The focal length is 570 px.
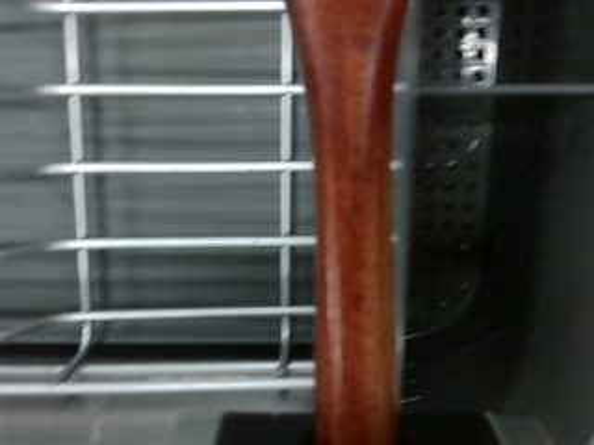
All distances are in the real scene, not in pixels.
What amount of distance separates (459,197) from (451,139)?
2.3cm

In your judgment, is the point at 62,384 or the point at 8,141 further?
the point at 8,141

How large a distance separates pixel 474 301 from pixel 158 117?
15.2cm

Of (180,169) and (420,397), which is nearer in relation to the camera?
(420,397)

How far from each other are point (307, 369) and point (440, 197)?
0.288 ft

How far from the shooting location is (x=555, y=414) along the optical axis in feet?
0.493

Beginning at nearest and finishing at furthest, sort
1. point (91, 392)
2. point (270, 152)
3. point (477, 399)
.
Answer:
1. point (477, 399)
2. point (91, 392)
3. point (270, 152)

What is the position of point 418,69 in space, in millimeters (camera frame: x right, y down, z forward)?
(43, -59, 219)

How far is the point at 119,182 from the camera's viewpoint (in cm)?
24.8

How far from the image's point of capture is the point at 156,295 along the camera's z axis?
0.843 feet

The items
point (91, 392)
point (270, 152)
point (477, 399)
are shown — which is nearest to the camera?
point (477, 399)

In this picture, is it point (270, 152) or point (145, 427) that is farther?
point (270, 152)

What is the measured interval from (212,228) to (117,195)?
0.143 ft

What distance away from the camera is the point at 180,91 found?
0.226 metres

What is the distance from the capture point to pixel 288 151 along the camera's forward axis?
234 millimetres

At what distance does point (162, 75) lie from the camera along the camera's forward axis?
239mm

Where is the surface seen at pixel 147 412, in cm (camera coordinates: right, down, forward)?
(-5.6, 6.7, 20.1)

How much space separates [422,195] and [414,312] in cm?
5.0

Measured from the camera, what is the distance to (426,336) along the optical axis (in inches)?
9.26

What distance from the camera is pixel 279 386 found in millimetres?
211

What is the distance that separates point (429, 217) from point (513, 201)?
3.4 centimetres

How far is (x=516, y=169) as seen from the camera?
20.5 centimetres

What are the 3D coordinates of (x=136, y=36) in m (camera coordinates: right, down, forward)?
(-0.071, -0.077, 0.237)
